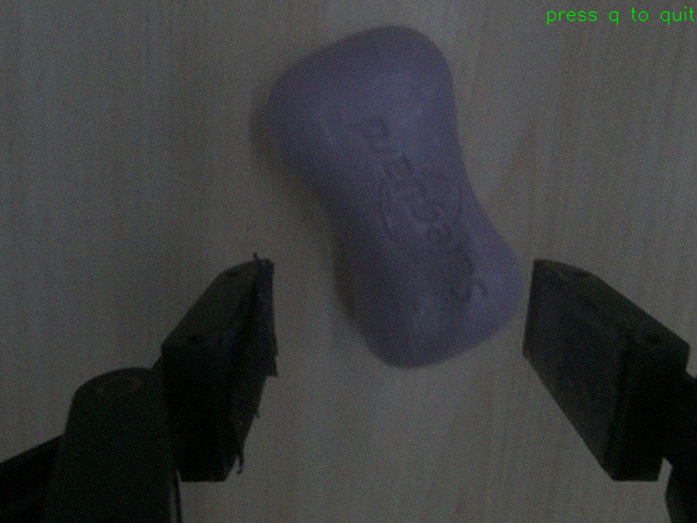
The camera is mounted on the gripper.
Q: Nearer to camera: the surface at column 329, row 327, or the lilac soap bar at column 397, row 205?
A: the lilac soap bar at column 397, row 205
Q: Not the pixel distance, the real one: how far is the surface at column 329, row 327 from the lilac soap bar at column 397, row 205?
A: about 2.2 inches
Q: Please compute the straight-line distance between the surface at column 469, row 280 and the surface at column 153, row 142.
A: about 3.9 inches
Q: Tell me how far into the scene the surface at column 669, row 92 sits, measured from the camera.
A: about 6.6 inches
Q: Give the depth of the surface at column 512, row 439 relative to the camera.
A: about 7.5 inches
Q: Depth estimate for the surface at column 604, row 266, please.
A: about 7.1 inches
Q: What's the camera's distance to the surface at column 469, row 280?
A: about 5.3 inches
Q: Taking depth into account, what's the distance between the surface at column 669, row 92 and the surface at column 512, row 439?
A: about 5.7 inches
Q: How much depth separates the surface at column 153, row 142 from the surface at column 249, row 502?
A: about 1.3 inches
